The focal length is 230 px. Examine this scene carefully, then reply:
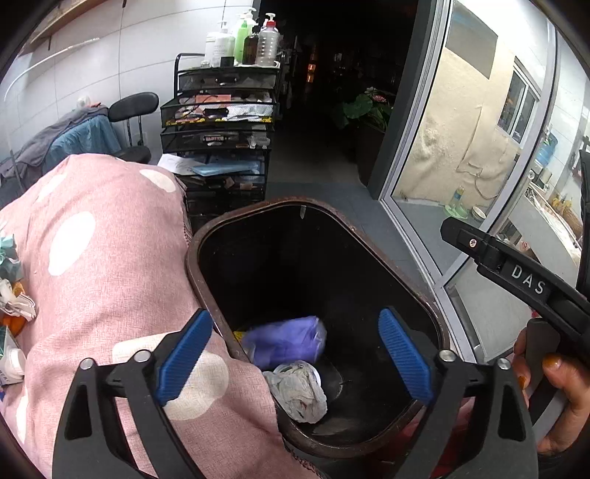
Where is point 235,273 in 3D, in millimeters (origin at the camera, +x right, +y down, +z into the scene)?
(-91, 40, 333)

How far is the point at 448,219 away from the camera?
13.4cm

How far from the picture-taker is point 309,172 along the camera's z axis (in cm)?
182.7

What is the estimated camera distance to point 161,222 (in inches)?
8.53

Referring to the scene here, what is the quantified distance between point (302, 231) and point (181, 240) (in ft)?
0.59

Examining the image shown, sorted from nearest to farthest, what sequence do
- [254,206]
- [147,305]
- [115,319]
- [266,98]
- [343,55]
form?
1. [115,319]
2. [147,305]
3. [254,206]
4. [266,98]
5. [343,55]

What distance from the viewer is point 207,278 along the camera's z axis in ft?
0.88

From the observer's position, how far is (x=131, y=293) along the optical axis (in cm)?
12.8

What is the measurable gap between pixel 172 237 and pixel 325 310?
0.961ft

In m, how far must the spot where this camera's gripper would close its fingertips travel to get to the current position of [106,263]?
0.15

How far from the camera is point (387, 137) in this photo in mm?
1360

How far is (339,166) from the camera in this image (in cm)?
201.3

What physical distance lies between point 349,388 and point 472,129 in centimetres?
191.3

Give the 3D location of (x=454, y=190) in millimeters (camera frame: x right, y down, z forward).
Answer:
(1397, -503, 1596)

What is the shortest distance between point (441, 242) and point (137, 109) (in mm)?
1981

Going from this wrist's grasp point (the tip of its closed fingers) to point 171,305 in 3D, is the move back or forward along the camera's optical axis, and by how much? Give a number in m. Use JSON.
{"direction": "forward", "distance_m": 0.029}

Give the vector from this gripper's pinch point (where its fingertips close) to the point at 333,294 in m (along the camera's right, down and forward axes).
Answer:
(0.063, 0.044, 0.238)

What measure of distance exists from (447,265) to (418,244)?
0.754ft

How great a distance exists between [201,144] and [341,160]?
1.84m

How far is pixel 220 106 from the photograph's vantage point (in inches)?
20.14

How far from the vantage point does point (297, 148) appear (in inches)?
86.00

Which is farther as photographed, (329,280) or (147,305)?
(329,280)

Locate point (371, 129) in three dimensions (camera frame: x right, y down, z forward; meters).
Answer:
(0.654, -1.013, 1.688)

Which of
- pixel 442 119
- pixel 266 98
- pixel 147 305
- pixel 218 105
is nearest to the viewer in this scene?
pixel 147 305

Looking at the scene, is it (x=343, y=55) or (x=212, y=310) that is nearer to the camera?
(x=212, y=310)

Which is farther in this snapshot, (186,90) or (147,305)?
(186,90)

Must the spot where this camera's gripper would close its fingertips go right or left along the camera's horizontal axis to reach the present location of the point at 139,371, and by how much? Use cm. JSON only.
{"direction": "left", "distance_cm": 5.4}
